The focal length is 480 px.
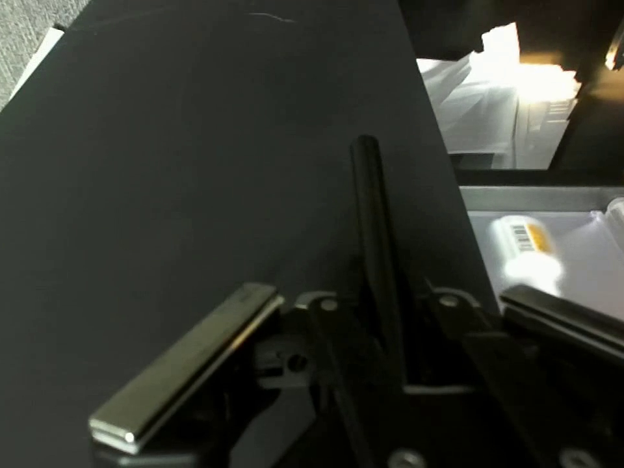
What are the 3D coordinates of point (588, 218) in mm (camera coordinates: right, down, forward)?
(207, -11, 365)

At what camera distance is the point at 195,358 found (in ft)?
0.334

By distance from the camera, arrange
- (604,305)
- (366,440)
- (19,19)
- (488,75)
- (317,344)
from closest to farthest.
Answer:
(366,440) → (317,344) → (604,305) → (488,75) → (19,19)

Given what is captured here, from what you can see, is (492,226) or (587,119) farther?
(587,119)

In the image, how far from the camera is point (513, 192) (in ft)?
1.160

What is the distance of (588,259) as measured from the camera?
1.141 feet

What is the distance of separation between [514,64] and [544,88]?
65 mm

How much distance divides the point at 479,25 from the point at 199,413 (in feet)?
2.120

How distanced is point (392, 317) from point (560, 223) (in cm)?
28.5

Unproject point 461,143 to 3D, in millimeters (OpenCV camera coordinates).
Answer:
(202, -122, 651)

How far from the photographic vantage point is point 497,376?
0.300ft

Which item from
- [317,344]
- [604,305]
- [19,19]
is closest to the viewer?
[317,344]

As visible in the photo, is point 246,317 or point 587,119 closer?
point 246,317

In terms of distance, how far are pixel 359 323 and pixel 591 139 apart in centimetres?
68.1

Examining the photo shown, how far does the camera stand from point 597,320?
0.384 ft

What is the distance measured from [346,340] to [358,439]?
3.1 cm

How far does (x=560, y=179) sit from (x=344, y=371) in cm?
32.5

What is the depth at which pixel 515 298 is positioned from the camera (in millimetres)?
127

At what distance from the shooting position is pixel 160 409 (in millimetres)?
87

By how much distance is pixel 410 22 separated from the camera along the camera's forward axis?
62.1 centimetres

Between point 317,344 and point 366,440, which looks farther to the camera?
point 317,344

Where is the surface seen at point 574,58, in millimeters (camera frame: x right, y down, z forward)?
(341, -229, 635)

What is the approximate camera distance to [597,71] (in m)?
0.620
